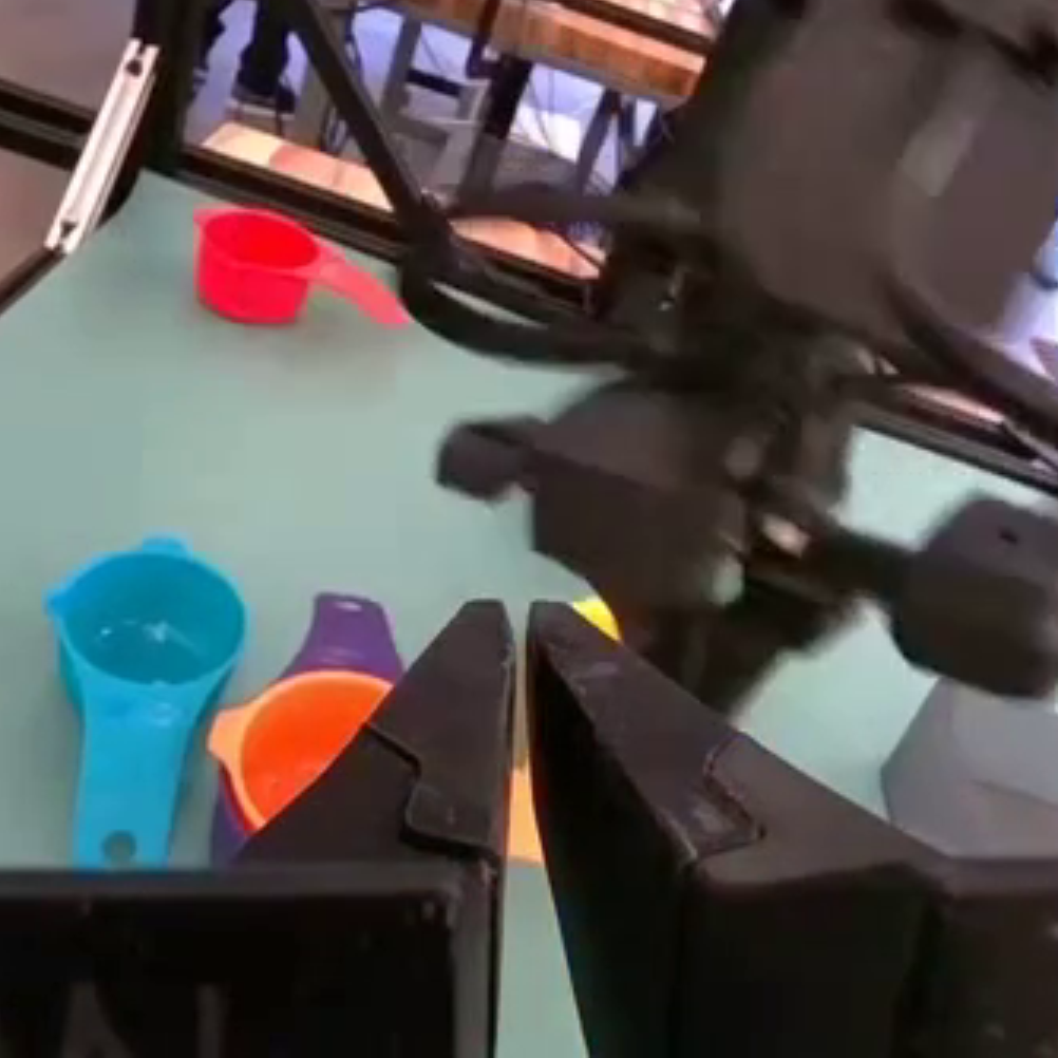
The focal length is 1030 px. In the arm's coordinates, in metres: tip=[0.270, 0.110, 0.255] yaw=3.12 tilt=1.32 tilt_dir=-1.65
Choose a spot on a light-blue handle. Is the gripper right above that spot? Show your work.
Light-blue handle: at (134, 736)
Going straight down, the gripper lands: below the image
Gap right in the image ≈ -0.065 m
Gap up in the image ≈ 0.162 m
Image right, in the arm's axes = (cos(yaw), sin(yaw)) = (cos(3.12), sin(3.12)) = (-1.000, 0.022)
Image up, in the arm's axes = (-sin(yaw), cos(yaw)) = (-0.022, -1.000)
Move = gap right × image right + gap up × image up = -0.065 × (-1.000, 0.022) + 0.162 × (-0.022, -1.000) = (0.061, -0.163) m
Goal = tip + move = (0.270, 0.110) + (0.061, -0.163) = (0.331, -0.053) m
Distance to move = √(0.061² + (-0.163)²) = 0.174 m
Lined up (within 0.02 m)? 0.174 ≥ 0.02, so no
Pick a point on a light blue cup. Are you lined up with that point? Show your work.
Light blue cup: at (147, 612)
Going straight down, the gripper lands: below the image
Gap right in the image ≈ -0.077 m
Gap up in the image ≈ 0.236 m
Image right, in the arm's axes = (cos(yaw), sin(yaw)) = (cos(3.12), sin(3.12)) = (-1.000, 0.022)
Image up, in the arm's axes = (-sin(yaw), cos(yaw)) = (-0.022, -1.000)
Move = gap right × image right + gap up × image up = -0.077 × (-1.000, 0.022) + 0.236 × (-0.022, -1.000) = (0.072, -0.238) m
Goal = tip + move = (0.270, 0.110) + (0.072, -0.238) = (0.342, -0.128) m
Distance to move = √(0.072² + (-0.238)²) = 0.249 m
Lined up (within 0.02 m)? 0.249 ≥ 0.02, so no
